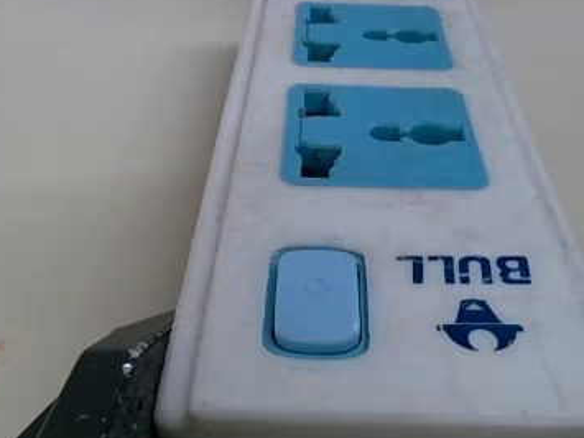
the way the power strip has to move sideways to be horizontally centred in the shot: left.
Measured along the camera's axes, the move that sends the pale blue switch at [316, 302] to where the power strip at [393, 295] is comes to 1.0 centimeters to the right, 0.1 centimeters up and 0.3 centimeters forward.
